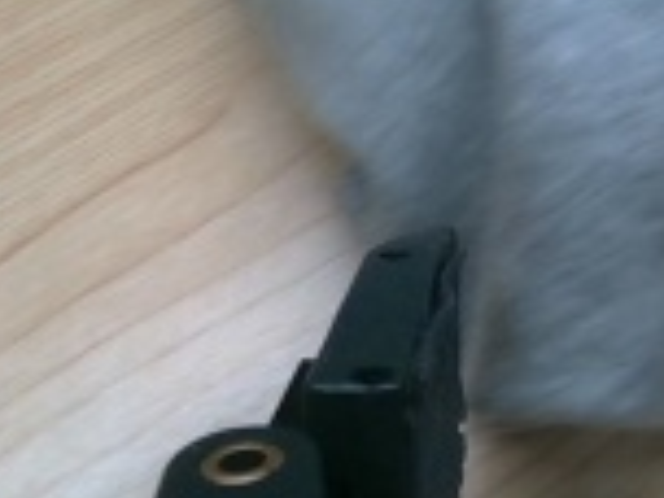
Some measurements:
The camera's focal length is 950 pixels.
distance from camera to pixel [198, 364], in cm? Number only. 14.5
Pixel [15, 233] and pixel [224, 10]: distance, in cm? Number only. 5.2
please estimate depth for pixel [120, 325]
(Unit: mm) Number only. 150
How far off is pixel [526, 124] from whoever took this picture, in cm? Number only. 11.8
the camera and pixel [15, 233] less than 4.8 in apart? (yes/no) No.
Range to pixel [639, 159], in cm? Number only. 11.1
